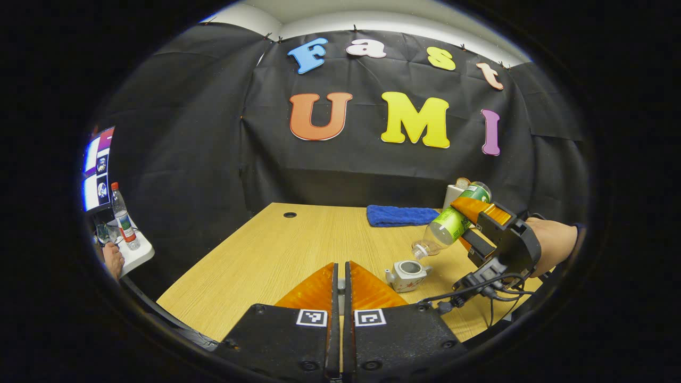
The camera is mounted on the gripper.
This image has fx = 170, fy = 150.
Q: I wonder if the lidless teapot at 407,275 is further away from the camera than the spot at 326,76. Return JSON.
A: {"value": false}
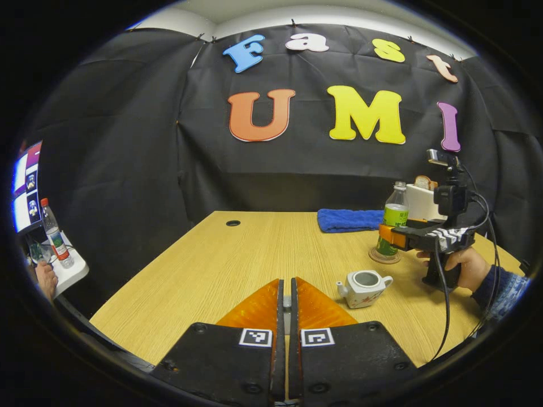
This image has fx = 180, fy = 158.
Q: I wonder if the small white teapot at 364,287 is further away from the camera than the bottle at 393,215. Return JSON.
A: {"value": false}
